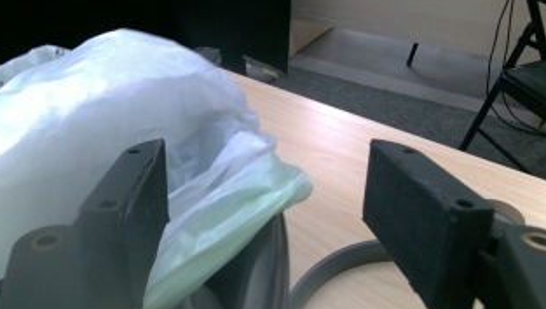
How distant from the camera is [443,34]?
1.551 meters

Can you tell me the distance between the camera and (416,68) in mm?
1948

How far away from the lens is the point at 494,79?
1.750m

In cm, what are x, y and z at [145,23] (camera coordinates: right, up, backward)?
(-57.2, 58.7, -162.8)

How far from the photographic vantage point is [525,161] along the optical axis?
4.674 ft

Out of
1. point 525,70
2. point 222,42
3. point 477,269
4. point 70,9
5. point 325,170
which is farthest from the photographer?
point 222,42

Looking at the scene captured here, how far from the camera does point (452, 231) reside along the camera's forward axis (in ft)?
0.230

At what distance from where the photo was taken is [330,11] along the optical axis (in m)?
1.797

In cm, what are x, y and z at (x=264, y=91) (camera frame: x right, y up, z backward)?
(-1.8, 11.4, -68.4)

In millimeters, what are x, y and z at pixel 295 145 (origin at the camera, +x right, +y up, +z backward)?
(31, 13, -565)

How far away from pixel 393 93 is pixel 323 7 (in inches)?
20.36

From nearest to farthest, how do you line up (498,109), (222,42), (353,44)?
(498,109) → (222,42) → (353,44)

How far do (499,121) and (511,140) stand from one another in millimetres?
119

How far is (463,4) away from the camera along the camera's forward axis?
4.730ft

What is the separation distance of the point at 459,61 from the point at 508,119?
1.591 feet

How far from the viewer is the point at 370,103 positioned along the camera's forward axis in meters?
1.758

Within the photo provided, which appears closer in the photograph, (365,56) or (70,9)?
(70,9)

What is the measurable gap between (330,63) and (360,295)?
1.806 meters

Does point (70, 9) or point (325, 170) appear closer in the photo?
point (325, 170)

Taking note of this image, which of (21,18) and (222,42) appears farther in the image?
(222,42)

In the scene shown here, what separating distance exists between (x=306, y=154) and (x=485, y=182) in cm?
22.0

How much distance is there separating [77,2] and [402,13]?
4.218 feet

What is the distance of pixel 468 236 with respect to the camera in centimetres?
7.1
